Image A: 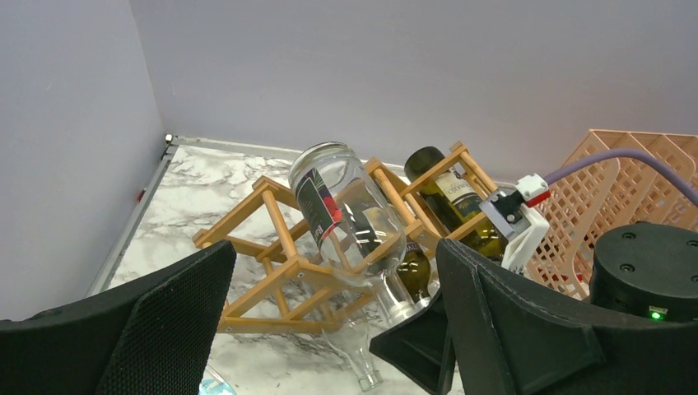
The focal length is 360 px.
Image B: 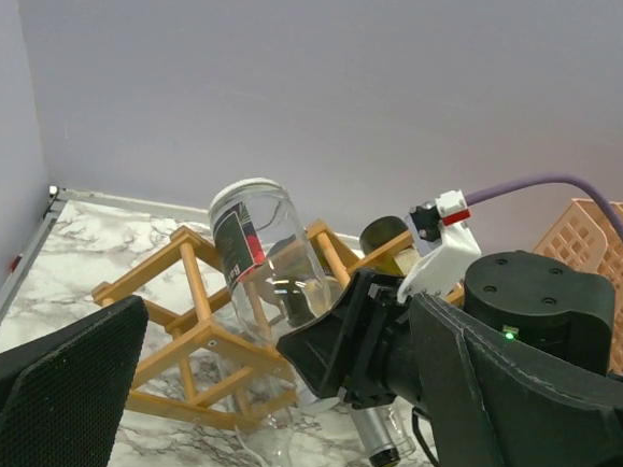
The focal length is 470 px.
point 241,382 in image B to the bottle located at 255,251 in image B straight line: 6 inches
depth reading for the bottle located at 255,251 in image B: 17 inches
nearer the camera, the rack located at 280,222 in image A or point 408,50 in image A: The rack located at 280,222 in image A
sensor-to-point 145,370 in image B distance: 16 inches
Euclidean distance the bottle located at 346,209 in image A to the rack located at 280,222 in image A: 3 inches
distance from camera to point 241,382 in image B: 19 inches
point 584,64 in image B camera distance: 27 inches
